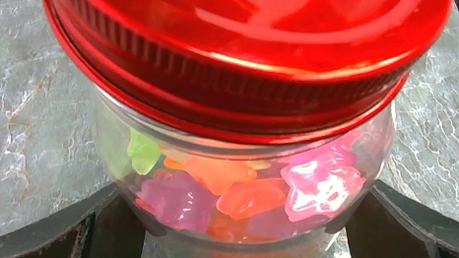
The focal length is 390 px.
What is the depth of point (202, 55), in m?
0.043
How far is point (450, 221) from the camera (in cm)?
9.0
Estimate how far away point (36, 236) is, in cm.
8.1
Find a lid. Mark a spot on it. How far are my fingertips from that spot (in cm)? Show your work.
Where the fingertips would meet: pixel (247, 173), depth ≈ 14.9 cm
Lid: pixel (271, 23), depth ≈ 4.6 cm
Forward = object depth - fingertip depth = 4.6 - 14.9 = -10.3 cm
Right of the fingertips ≈ 0.4 cm
Down from the fingertips ≈ -3.1 cm
Straight-line distance = √(forward² + right² + down²) = √((-10.3)² + 0.4² + (-3.1)²) = 10.8 cm
